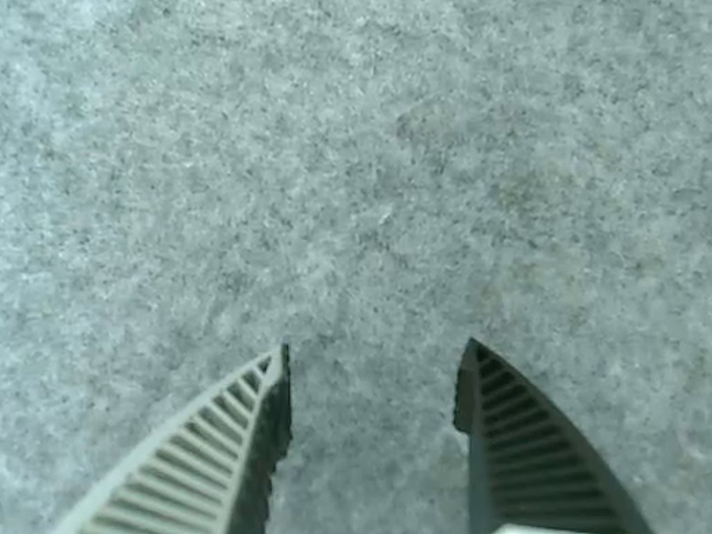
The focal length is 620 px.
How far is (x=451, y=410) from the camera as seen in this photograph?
0.151 m

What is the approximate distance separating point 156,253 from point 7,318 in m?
0.034

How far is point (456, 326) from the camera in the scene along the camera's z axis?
0.155 meters

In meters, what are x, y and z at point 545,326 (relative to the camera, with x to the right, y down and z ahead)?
(0.048, 0.015, 0.160)

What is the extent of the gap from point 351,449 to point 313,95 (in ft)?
0.281

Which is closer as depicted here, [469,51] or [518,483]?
[518,483]

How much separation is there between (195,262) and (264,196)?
23mm

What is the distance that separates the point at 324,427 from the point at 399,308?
33 millimetres

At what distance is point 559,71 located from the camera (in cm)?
17.0

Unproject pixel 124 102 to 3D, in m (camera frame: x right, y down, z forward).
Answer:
(-0.054, -0.038, 0.144)

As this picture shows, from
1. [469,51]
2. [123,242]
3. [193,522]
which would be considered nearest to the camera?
[193,522]

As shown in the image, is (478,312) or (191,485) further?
(478,312)

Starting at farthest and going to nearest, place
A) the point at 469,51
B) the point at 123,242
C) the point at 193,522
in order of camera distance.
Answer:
the point at 469,51 > the point at 123,242 > the point at 193,522

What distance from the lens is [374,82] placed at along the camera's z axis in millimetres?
158

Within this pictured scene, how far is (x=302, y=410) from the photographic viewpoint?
144 mm

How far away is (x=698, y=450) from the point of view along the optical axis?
0.165 m

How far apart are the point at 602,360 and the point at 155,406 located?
0.363ft

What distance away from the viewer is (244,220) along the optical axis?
147 mm

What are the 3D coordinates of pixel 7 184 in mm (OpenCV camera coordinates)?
(-77, -18, 136)

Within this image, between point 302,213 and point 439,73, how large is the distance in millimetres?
52

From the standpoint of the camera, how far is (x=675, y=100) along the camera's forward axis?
0.177 metres

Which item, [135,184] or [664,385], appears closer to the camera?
[135,184]

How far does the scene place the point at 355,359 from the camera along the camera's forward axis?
0.148 meters
